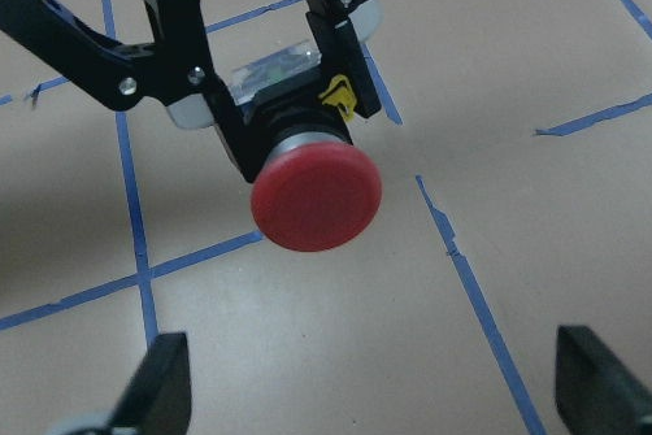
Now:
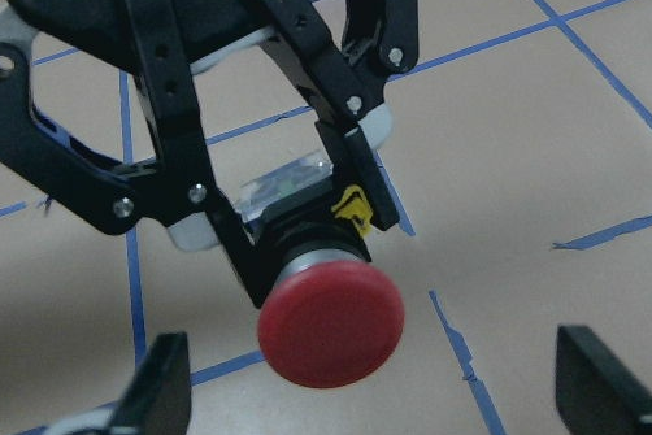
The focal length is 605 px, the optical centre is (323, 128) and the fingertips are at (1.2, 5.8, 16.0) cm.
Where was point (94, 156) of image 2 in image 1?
[96, 36]
